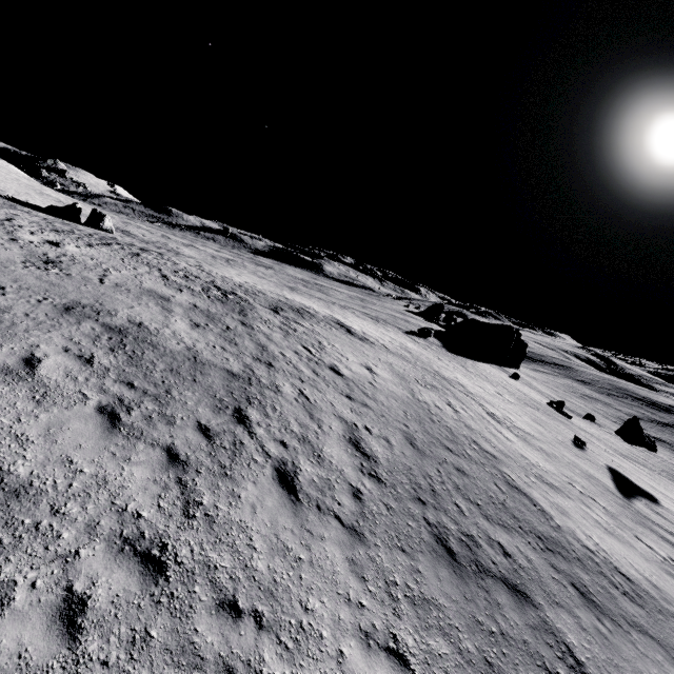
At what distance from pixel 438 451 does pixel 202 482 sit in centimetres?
862

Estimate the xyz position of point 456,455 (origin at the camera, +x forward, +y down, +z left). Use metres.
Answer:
(12.68, 4.46, -4.50)

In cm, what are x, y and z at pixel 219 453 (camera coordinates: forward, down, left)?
(767, 265, 267)

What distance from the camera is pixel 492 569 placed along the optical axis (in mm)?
8125

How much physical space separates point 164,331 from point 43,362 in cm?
441

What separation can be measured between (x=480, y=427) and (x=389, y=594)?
12507 mm

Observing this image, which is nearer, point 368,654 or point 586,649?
point 368,654

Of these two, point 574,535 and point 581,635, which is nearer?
point 581,635

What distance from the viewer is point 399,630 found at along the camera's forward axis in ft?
19.5

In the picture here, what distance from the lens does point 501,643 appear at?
21.3 ft

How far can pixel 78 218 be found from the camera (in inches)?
1483

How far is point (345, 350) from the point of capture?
776 inches

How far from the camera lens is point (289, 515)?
7.00 meters

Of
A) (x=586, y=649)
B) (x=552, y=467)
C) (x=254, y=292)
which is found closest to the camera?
(x=586, y=649)

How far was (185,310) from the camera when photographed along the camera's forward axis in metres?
15.5

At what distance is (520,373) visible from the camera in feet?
208

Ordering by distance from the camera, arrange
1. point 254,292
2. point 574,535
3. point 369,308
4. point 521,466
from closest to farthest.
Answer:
1. point 574,535
2. point 521,466
3. point 254,292
4. point 369,308

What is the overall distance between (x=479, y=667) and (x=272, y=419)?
6692 millimetres

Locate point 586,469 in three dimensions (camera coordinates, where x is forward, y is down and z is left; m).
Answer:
(20.41, 8.00, -15.08)

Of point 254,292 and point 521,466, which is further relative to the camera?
point 254,292

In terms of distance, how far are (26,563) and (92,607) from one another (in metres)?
1.05

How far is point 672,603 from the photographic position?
33.0ft

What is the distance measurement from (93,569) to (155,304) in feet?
38.9
